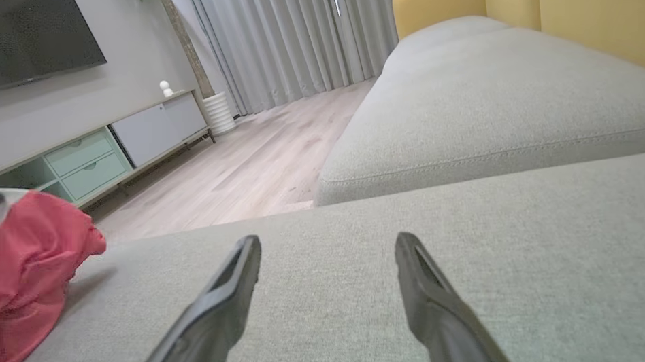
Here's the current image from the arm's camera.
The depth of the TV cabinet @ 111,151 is two hundred twelve centimetres.
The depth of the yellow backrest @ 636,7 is sixty-one centimetres.
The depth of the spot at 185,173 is two hundred thirty-seven centimetres.
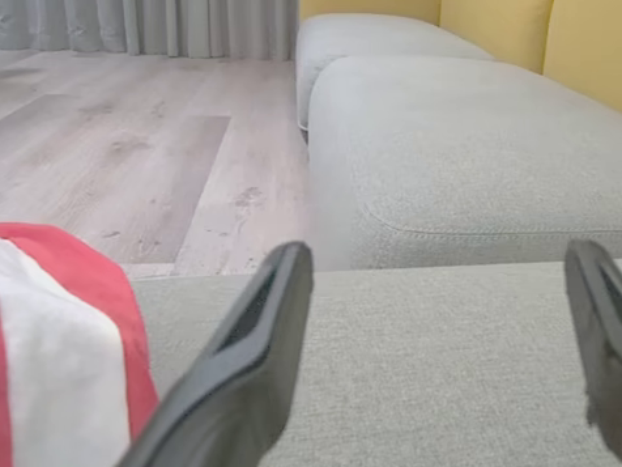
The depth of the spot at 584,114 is ninety-eight centimetres.
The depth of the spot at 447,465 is twenty-six centimetres.
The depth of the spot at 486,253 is sixty-two centimetres.
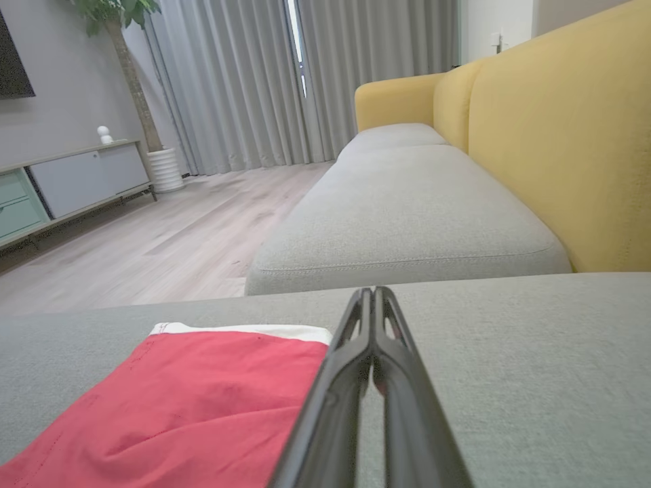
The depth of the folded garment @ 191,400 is twenty centimetres.
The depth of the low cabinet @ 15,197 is one hundred ninety-four centimetres.
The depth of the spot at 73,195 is two hundred twenty-three centimetres.
